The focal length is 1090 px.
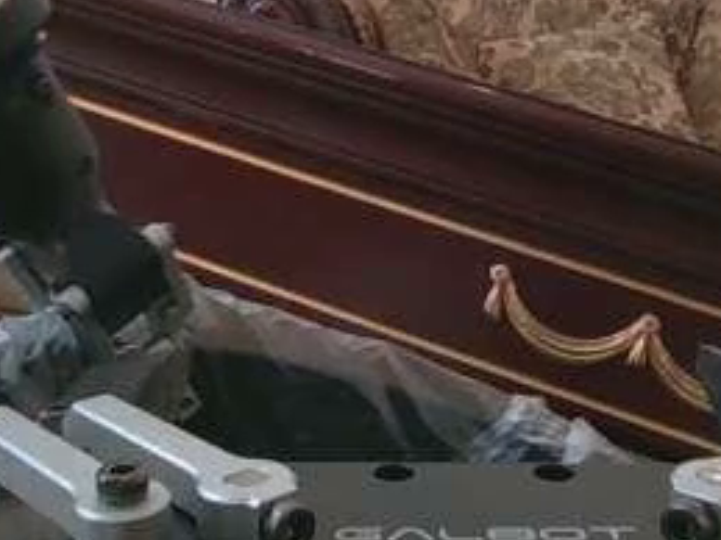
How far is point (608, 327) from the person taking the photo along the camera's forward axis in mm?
789

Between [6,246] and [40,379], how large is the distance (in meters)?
0.050

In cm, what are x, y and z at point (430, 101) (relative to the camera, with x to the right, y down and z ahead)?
(5.0, -12.3, 78.2)

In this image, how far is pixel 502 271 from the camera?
807mm

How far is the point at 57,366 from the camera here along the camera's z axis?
0.341 meters

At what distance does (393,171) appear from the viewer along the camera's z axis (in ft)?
2.697

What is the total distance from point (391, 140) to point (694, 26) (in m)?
1.863

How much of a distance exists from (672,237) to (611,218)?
4.4 cm

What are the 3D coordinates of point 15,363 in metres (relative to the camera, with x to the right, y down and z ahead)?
(-0.103, 0.027, 0.334)

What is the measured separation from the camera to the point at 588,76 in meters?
2.293

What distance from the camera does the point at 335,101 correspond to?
82.1 cm

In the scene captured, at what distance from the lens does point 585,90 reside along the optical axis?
2.244m

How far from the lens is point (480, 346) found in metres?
0.820

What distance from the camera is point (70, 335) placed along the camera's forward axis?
344 mm

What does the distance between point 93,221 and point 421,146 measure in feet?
1.586

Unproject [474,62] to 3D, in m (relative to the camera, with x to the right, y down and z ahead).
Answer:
(0.242, -0.442, 2.283)
